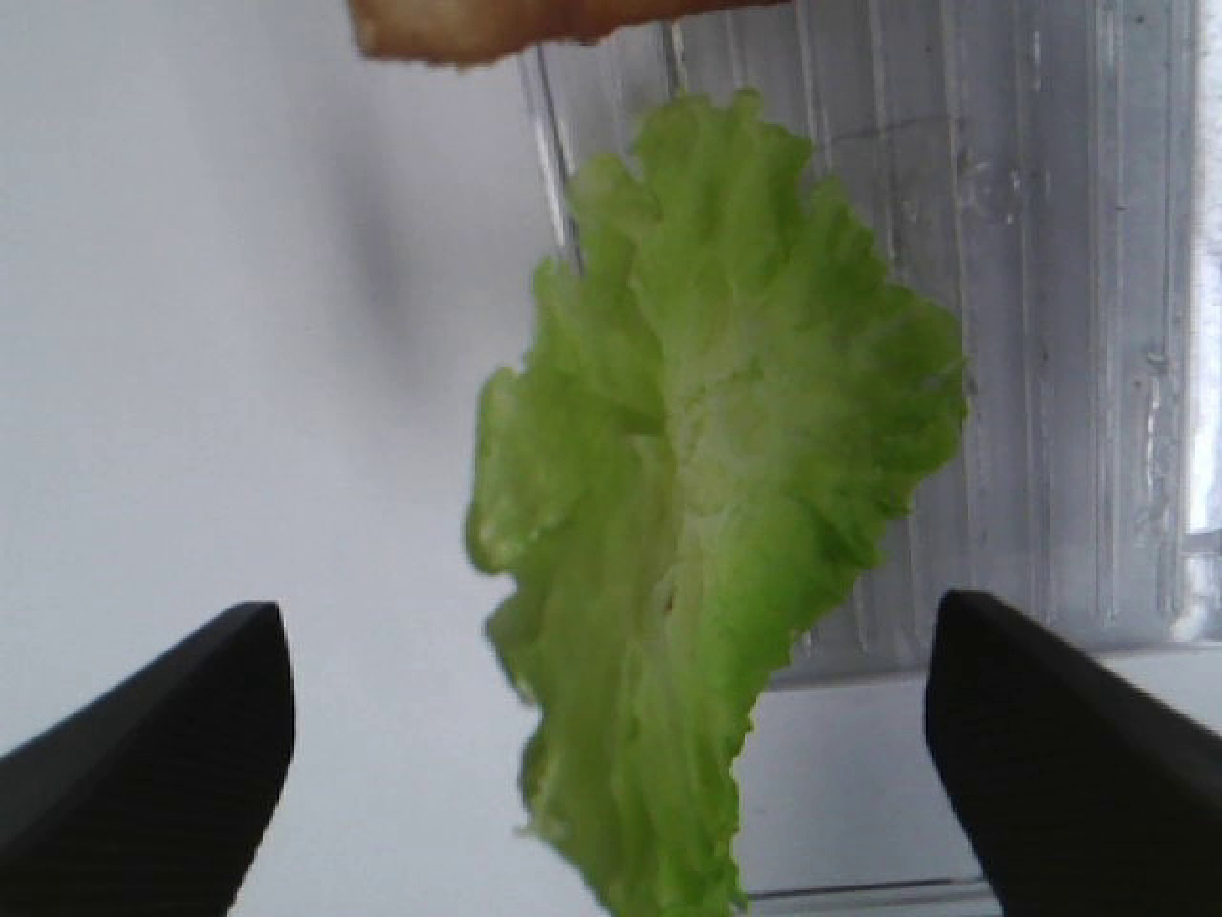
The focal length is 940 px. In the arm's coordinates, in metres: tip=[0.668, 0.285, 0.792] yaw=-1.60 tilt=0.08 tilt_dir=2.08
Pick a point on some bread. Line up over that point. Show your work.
Bread: at (472, 42)
Where the gripper would land: (607, 664)
Gap right in the picture: about -0.014 m
Gap up in the picture: about 0.074 m
Picture right, in the arm's axes = (cos(yaw), sin(yaw)) = (cos(-1.60), sin(-1.60)) = (-0.029, -1.000)
Picture up, in the arm's axes = (-sin(yaw), cos(yaw)) = (1.000, -0.029)
Move = gap right * picture right + gap up * picture up = -0.014 * (-0.029, -1.000) + 0.074 * (1.000, -0.029) = (0.074, 0.012) m
Goal = tip + move = (0.668, 0.285) + (0.074, 0.012) = (0.742, 0.297) m
Distance to move = sqrt(0.074^2 + 0.012^2) = 0.075 m
Lined up before moving (within 0.02 m)? 0.075 >= 0.02, so no
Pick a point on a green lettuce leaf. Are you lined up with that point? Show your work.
Green lettuce leaf: at (728, 405)
Where the gripper would land: (607, 664)
Gap right in the picture: about 0.016 m
Gap up in the picture: about 0.019 m
Picture right, in the arm's axes = (cos(yaw), sin(yaw)) = (cos(-1.60), sin(-1.60)) = (-0.029, -1.000)
Picture up, in the arm's axes = (-sin(yaw), cos(yaw)) = (1.000, -0.029)
Move = gap right * picture right + gap up * picture up = 0.016 * (-0.029, -1.000) + 0.019 * (1.000, -0.029) = (0.019, -0.017) m
Goal = tip + move = (0.668, 0.285) + (0.019, -0.017) = (0.687, 0.268) m
Distance to move = sqrt(0.019^2 + (-0.017)^2) = 0.025 m
Lined up (within 0.02 m)? 0.025 >= 0.02, so no
